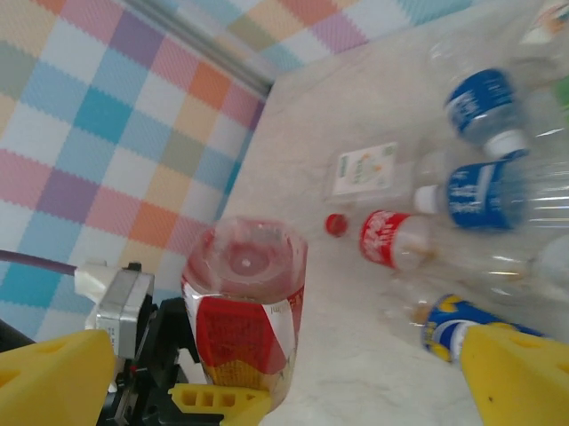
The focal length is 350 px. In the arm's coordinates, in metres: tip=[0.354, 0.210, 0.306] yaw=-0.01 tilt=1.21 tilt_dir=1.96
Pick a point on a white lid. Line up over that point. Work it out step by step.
White lid: pixel (508, 141)
Where the gripper would land: (568, 407)
Gap right in the image ≈ 0.047 m (measured in the arm's xy plane; from this camera angle, the point appears left of the landing spot)
Gap up in the image ≈ 0.213 m
Image right, in the arm's axes = (cos(yaw), sin(yaw)) = (cos(-0.01), sin(-0.01)) = (1.000, -0.010)
Image up, in the arm's axes = (-sin(yaw), cos(yaw)) = (0.010, 1.000)
Move = gap right · image right + gap up · image up = 0.047 · (1.000, -0.010) + 0.213 · (0.010, 1.000) = (0.049, 0.213) m
Goal = tip + move = (0.354, 0.210) + (0.049, 0.213) = (0.403, 0.423) m
Distance to move = √(0.049² + 0.213²) = 0.219 m
Lined up to begin with (within 0.02 m)? 0.219 ≥ 0.02, so no
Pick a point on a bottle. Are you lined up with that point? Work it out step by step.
Bottle: pixel (486, 115)
Where the gripper would land: (568, 407)
Gap right in the image ≈ 0.042 m (measured in the arm's xy plane; from this camera angle, the point appears left of the landing spot)
Gap up in the image ≈ 0.240 m
Image right, in the arm's axes = (cos(yaw), sin(yaw)) = (cos(-0.01), sin(-0.01)) = (1.000, -0.010)
Image up, in the arm's axes = (-sin(yaw), cos(yaw)) = (0.010, 1.000)
Move = gap right · image right + gap up · image up = 0.042 · (1.000, -0.010) + 0.240 · (0.010, 1.000) = (0.044, 0.240) m
Goal = tip + move = (0.354, 0.210) + (0.044, 0.240) = (0.398, 0.450) m
Distance to move = √(0.044² + 0.240²) = 0.244 m
Lined up (within 0.02 m)? 0.244 ≥ 0.02, so no
